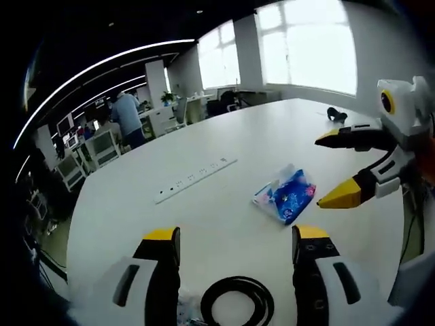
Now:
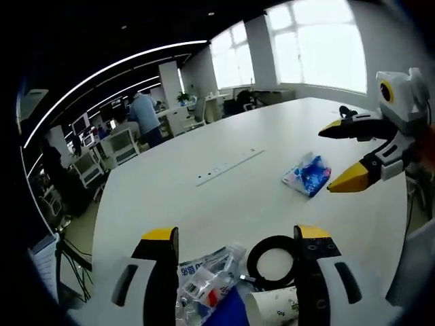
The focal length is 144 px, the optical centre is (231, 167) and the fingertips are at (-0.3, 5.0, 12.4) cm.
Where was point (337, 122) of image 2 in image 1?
[334, 131]
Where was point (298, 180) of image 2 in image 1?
[271, 204]
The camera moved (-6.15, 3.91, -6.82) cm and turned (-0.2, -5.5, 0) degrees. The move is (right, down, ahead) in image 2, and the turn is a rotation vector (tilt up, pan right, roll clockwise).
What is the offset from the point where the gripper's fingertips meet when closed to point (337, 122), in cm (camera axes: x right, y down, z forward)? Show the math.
Same point in image 1: (334, 131)
Lens distortion: too large to triangulate
Depth: about 18.0 cm
Right of the camera: about 17.3 cm
Down from the camera: about -7.3 cm
Offset = (right, down, depth) - fingertips = (17.3, -7.3, 18.0) - (-0.3, 5.0, 12.4) = (17.6, -12.3, 5.6) cm
Is that point where the fingertips would close? no
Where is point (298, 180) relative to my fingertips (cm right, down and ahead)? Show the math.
Same point in image 1: (271, 204)
Lens distortion: small
Without the rotation = (271, 204) rotated by (0.2, 5.5, 0) degrees = (286, 205)
Parallax in y = 205 - 180 = 25 px
Pixels from centre = 205 - 167 = 38 px
Depth = (focal length * move down - pixels from centre * move ahead) / parallax = (144 * 3.91 - 38 * (-6.82)) / 25 = (563.04 - (-259.16)) / 25 = 822.2 / 25 = 32.9 cm
Right of the camera: about 16.7 cm
Down from the camera: about 3.2 cm
Offset = (right, down, depth) - fingertips = (16.7, 3.2, 32.9) - (-0.3, 5.0, 12.4) = (17.0, -1.8, 20.5) cm
Is that point where the fingertips would close? no
